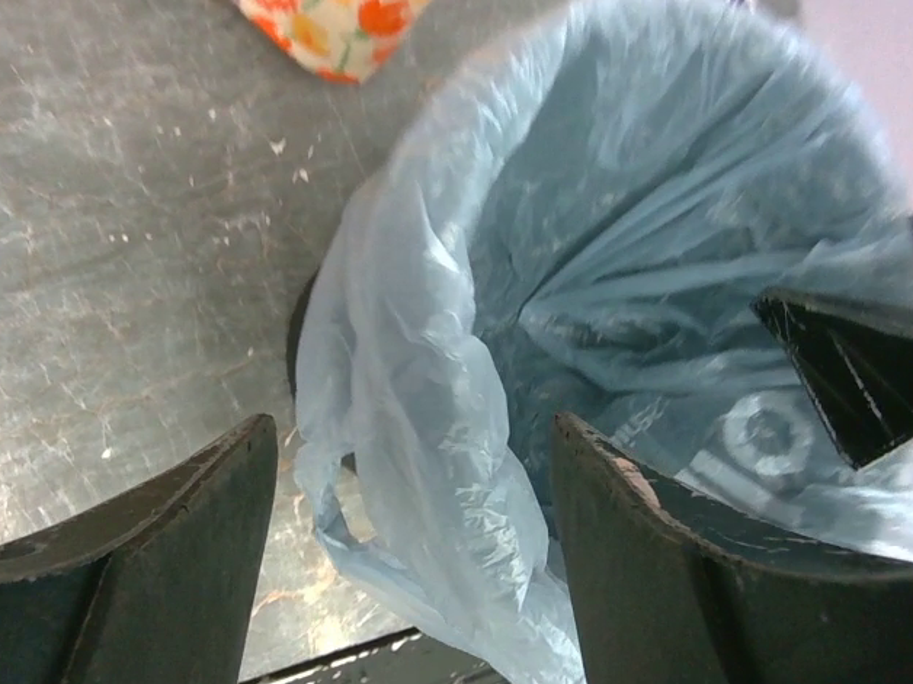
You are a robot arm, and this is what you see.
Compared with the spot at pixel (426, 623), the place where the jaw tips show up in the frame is higher.
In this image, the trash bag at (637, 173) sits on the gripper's right.
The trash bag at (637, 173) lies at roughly 29.1 centimetres from the camera.
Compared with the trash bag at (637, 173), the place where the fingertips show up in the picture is lower.
